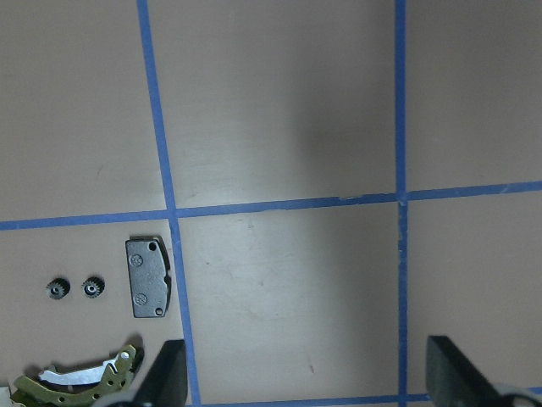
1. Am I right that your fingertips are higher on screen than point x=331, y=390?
Yes.
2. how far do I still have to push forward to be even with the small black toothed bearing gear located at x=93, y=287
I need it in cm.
26.6 cm.
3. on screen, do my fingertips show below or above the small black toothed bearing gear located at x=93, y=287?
Below.
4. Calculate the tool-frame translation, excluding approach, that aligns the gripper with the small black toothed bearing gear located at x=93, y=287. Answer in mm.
Left 213 mm / down 64 mm.
